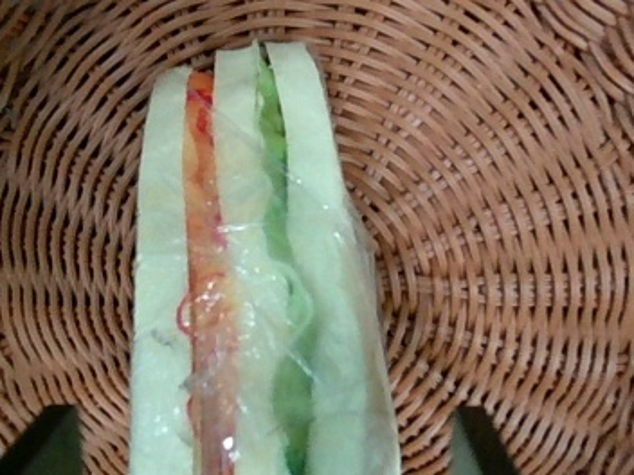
**Question:** From the camera's point of view, is the sandwich at (256,353) or the reddish-brown wicker basket at (589,119) farther away?
A. the reddish-brown wicker basket
B. the sandwich
**Answer:** A

**Question:** What's the z-distance of the point at (359,67) from the camera?
A. 31.8 cm
B. 49.0 cm
C. 20.7 cm
D. 75.4 cm
**Answer:** C

**Question:** Depth reading at the point at (391,254)?
A. 12.8 cm
B. 21.6 cm
C. 61.6 cm
D. 36.5 cm
**Answer:** B

